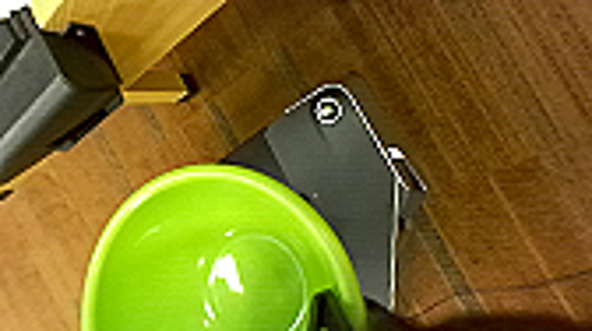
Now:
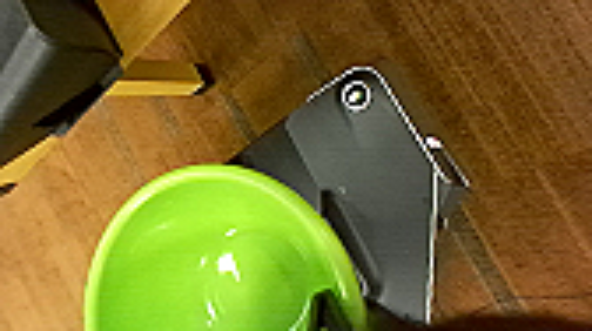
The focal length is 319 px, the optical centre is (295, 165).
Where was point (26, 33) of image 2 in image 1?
[54, 81]
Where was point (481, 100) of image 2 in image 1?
[440, 113]
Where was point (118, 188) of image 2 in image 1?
[102, 191]
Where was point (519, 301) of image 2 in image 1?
[475, 294]
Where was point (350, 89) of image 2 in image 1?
[323, 105]
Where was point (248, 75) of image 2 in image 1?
[231, 84]
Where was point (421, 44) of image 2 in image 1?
[388, 61]
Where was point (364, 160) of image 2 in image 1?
[335, 168]
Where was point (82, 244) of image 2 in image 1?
[65, 247]
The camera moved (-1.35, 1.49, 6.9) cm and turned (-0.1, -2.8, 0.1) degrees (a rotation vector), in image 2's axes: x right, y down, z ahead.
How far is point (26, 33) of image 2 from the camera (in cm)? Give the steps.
In image 1: (54, 81)
Lens distortion: small
Without the rotation = (54, 81) rotated by (0.1, 2.8, -0.1) degrees = (77, 84)
Disparity in x = 77 - 26 = 51 px
Pixels from centre = 77 - 295 = -218 px
Depth = (focal length · move right - pixels from centre · move ahead) / disparity = (319 · (-1.35) - (-218) · 6.9) / 51 = (-430.65 - (-1504.2)) / 51 = 1073.55 / 51 = 21.1 cm
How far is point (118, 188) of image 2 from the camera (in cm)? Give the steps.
In image 1: (102, 191)
Lens distortion: small
Without the rotation = (102, 191) rotated by (0.1, 2.8, -0.1) degrees = (123, 190)
Disparity in x = 123 - 118 = 5 px, too small to triangulate
Depth by eye ≈ 149.2 cm
